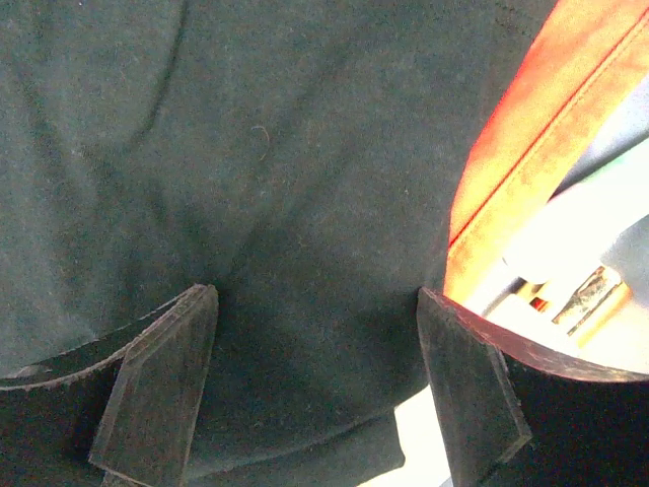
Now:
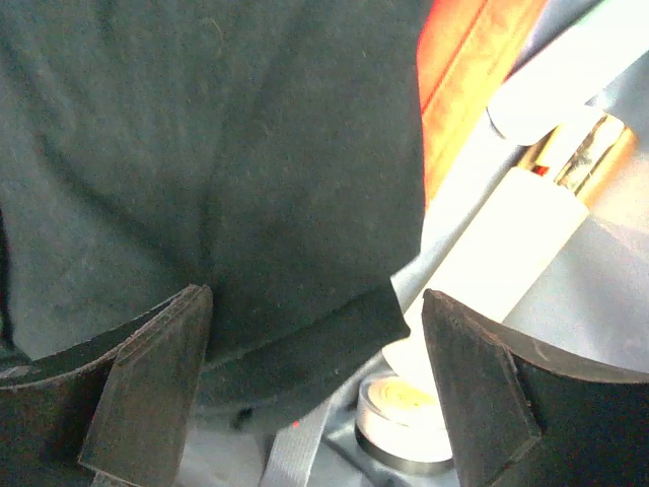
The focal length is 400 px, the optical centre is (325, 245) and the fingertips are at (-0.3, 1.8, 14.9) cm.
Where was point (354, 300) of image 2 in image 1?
[358, 426]
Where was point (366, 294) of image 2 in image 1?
[370, 421]
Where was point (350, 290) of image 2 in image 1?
[356, 415]
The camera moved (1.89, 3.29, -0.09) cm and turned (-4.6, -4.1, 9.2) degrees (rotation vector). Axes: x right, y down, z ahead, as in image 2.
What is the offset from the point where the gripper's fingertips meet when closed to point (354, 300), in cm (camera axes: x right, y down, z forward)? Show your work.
In image 1: (358, 426)
Lens distortion: small
Without the rotation = (358, 426) rotated by (4.6, 4.1, -9.2) degrees = (411, 381)
Parallax in y = 381 - 300 = 81 px
Pixels from centre = 381 - 245 = 136 px
Depth = (focal length * move down - pixels from centre * move ahead) / parallax = (400 * 3.29 - 136 * (-0.09)) / 81 = (1316 - (-12.24)) / 81 = 1328.24 / 81 = 16.4 cm
Right of the camera = (x - centre x) * depth / focal length = (354 - 325) * 16.4 / 400 = 1.2 cm
Down from the camera = (y - centre y) * depth / focal length = (300 - 245) * 16.4 / 400 = 2.3 cm
From the fingertips = (right, down, depth) - fingertips = (1.2, 2.3, 16.4) - (-0.3, 1.8, 14.9) = (1.5, 0.5, 1.5) cm
Between the fingers? maybe
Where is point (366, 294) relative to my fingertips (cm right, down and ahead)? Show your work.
In image 1: (370, 421)
Lens distortion: small
Without the rotation = (370, 421) rotated by (4.6, 4.1, -9.2) degrees = (422, 375)
Parallax in y = 375 - 294 = 81 px
Pixels from centre = 375 - 245 = 130 px
Depth = (focal length * move down - pixels from centre * move ahead) / parallax = (400 * 3.29 - 130 * (-0.09)) / 81 = (1316 - (-11.7)) / 81 = 1327.7 / 81 = 16.4 cm
Right of the camera = (x - centre x) * depth / focal length = (366 - 325) * 16.4 / 400 = 1.7 cm
Down from the camera = (y - centre y) * depth / focal length = (294 - 245) * 16.4 / 400 = 2.0 cm
From the fingertips = (right, down, depth) - fingertips = (1.7, 2.0, 16.4) - (-0.3, 1.8, 14.9) = (2.0, 0.2, 1.5) cm
Between the fingers? maybe
